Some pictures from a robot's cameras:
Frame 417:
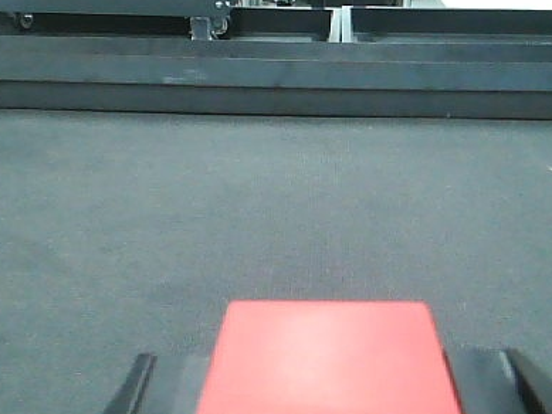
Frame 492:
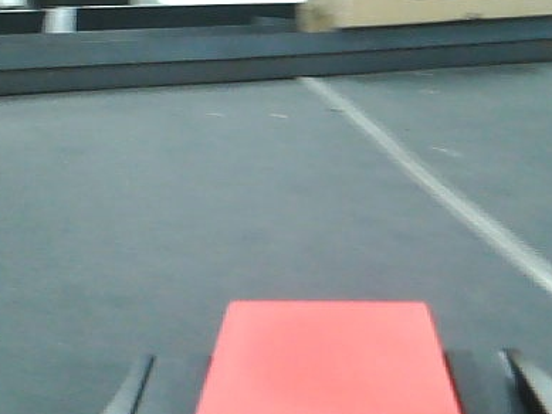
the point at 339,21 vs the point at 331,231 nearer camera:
The point at 331,231.
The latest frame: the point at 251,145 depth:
93 cm.
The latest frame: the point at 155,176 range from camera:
84 cm.
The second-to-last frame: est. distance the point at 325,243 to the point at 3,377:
29 cm.
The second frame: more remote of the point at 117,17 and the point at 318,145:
The point at 117,17.
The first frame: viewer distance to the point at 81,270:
61 cm.
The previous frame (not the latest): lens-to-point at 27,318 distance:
54 cm.
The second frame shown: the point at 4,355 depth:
52 cm.
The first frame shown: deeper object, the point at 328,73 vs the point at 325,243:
The point at 328,73.
